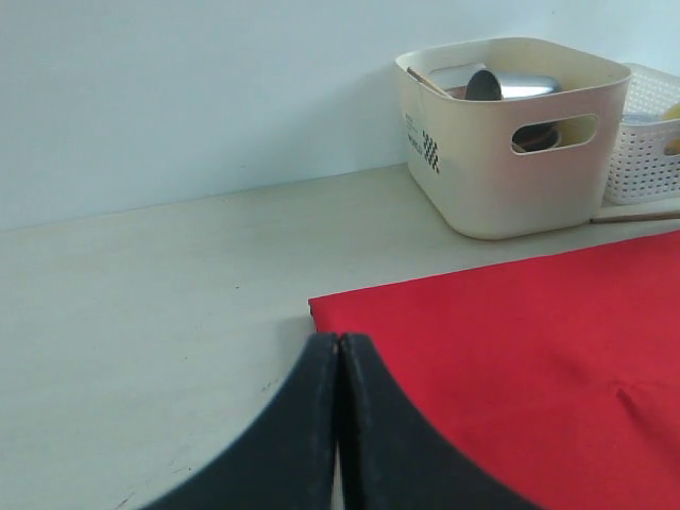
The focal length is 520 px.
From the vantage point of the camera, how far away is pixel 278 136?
2.164ft

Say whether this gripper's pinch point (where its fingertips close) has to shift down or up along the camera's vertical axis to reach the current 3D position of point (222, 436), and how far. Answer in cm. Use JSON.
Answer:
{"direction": "down", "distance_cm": 10.3}

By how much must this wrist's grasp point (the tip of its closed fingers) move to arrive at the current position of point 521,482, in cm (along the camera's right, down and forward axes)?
(9.8, 10.5, 16.8)

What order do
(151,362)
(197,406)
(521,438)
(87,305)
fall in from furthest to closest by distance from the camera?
(87,305)
(151,362)
(197,406)
(521,438)

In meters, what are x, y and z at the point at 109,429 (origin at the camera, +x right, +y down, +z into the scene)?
(-0.157, 0.136, 0.363)

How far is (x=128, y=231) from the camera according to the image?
62.2cm

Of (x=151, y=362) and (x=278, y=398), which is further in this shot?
(x=151, y=362)

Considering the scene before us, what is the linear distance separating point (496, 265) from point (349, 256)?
141mm

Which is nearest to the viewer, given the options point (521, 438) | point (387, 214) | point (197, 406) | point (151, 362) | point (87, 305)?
point (521, 438)

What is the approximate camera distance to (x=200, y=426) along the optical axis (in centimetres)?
35.6

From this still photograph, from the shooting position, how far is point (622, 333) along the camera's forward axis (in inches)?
14.94

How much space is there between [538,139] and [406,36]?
0.21m

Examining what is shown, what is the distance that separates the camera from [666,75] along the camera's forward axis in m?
0.63

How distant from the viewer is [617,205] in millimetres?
555

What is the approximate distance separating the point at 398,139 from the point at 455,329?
35.4cm

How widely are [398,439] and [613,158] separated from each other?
0.53 metres

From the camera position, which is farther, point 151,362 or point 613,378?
point 151,362

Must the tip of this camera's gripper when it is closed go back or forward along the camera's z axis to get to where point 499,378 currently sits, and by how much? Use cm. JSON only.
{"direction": "forward", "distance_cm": 23.2}

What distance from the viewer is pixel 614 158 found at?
1.724 feet

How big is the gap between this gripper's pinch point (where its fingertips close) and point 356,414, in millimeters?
37

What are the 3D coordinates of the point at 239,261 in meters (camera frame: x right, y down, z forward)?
(-0.101, 0.031, 0.533)

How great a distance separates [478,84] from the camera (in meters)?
0.55

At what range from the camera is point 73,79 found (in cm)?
58.3

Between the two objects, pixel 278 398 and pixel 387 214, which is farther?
pixel 387 214

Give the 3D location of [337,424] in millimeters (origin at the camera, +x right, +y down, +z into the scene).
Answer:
(0, 37, 101)

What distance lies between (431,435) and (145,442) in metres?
0.33

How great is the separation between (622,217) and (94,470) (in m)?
0.51
